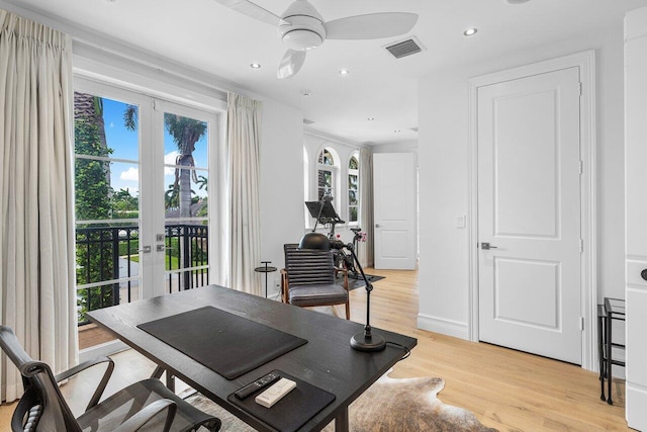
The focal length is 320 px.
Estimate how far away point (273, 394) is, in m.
1.025
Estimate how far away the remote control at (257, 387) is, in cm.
107.6
